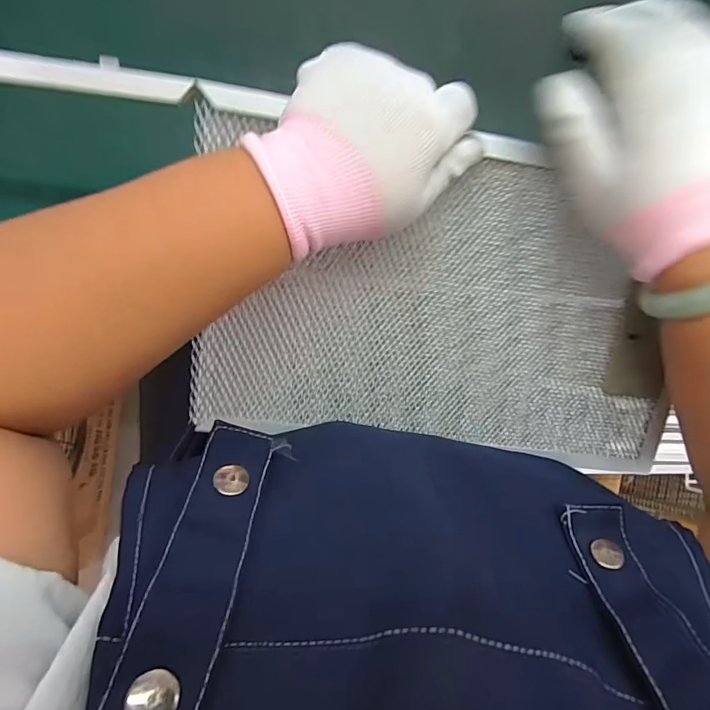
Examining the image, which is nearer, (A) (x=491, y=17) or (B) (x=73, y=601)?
(B) (x=73, y=601)

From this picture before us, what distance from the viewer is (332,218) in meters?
0.232

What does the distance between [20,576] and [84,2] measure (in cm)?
50.2

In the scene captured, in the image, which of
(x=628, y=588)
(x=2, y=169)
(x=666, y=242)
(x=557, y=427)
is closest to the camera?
(x=628, y=588)

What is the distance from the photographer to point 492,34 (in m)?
0.521

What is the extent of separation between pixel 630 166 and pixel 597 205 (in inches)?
0.92

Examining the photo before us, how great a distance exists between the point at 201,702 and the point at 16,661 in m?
0.057

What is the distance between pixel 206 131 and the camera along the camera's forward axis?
27.6cm

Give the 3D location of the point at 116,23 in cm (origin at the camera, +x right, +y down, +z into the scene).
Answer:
(-22.1, -30.6, 44.8)

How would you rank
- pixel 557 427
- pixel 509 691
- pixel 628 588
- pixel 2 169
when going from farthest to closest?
pixel 2 169 → pixel 557 427 → pixel 628 588 → pixel 509 691

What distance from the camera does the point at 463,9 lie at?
0.522 meters

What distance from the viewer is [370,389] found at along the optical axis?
343 millimetres

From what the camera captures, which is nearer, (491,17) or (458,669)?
(458,669)

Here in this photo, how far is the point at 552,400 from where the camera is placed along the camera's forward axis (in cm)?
32.2

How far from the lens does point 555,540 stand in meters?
0.202

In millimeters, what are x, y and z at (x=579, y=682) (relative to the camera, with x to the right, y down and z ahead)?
(78, 113, 142)

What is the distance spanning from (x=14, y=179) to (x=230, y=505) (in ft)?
1.346

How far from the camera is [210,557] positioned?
15.8 centimetres

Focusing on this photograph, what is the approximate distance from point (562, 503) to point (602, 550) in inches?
1.02

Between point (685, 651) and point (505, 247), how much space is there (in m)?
0.246

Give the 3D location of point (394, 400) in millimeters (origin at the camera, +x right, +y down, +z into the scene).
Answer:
(32, 37, 344)

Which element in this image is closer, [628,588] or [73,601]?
[73,601]

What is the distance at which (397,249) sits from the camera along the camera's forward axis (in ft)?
1.069
